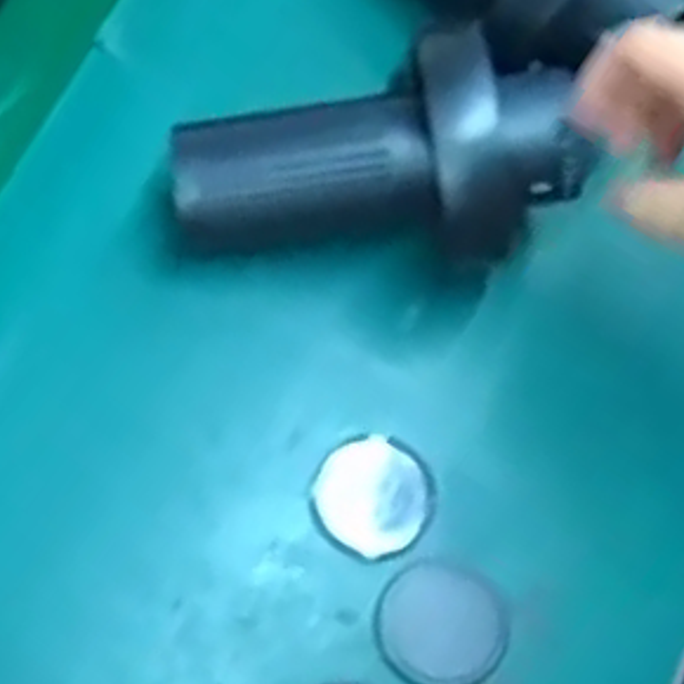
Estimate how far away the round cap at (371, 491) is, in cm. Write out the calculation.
Edge pixels: (371, 434), (371, 563)
Real size ≈ 5.4 cm
Apparent size = 563 − 434 = 129 px
Focal length ≈ 1390 px
Distance = focal length × real size ÷ apparent size = 1390 × 5.4 ÷ 129 = 58.2 cm
